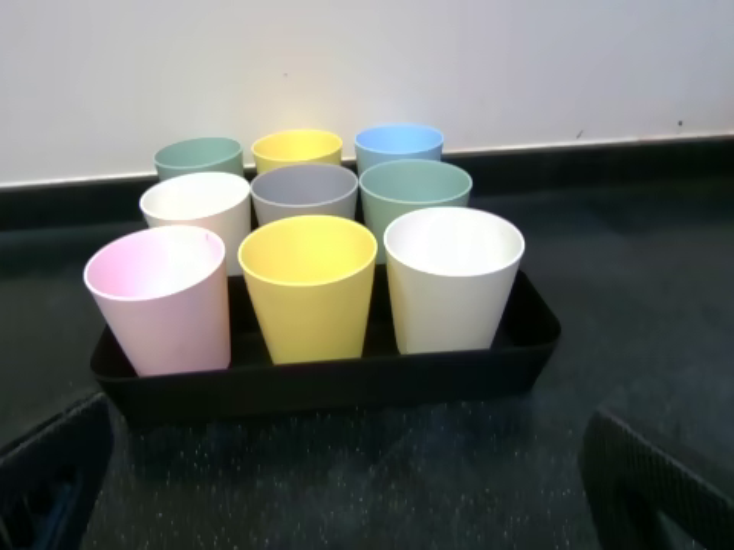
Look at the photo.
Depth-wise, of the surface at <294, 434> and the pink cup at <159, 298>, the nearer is the pink cup at <159, 298>.
